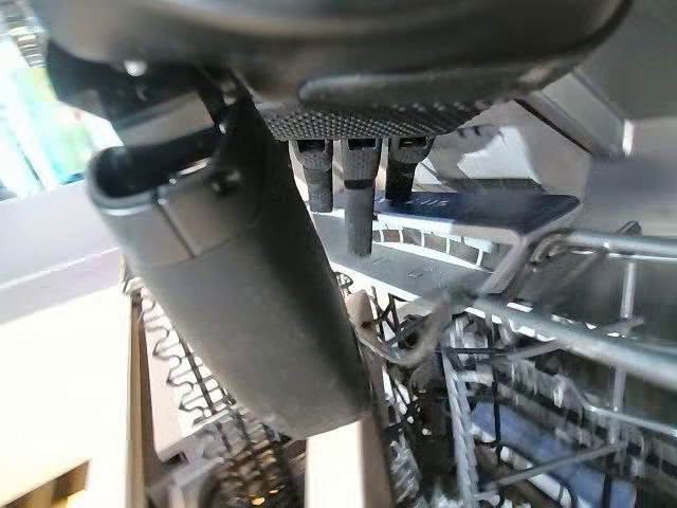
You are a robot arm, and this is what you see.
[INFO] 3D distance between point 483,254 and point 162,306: 4.2 in.
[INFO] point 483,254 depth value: 4.8 in.
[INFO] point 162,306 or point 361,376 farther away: Point 361,376.
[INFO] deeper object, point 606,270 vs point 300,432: Point 606,270.
